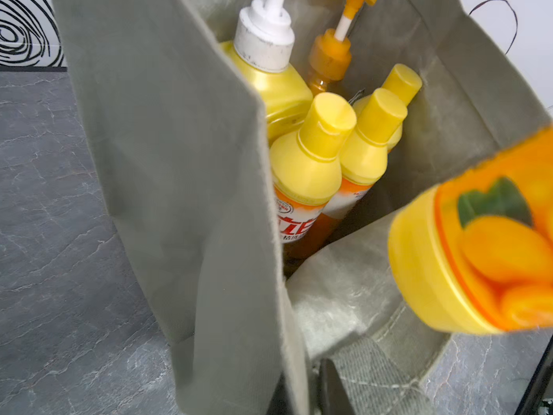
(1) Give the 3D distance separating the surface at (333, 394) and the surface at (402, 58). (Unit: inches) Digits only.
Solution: 9.8
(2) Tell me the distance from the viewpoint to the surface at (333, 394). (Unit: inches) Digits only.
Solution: 2.8
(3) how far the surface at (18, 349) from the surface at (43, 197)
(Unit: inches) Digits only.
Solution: 5.8
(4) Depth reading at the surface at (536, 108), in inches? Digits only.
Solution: 6.0
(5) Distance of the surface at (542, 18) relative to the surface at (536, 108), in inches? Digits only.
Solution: 21.1
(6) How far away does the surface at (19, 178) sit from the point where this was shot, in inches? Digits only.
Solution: 12.9
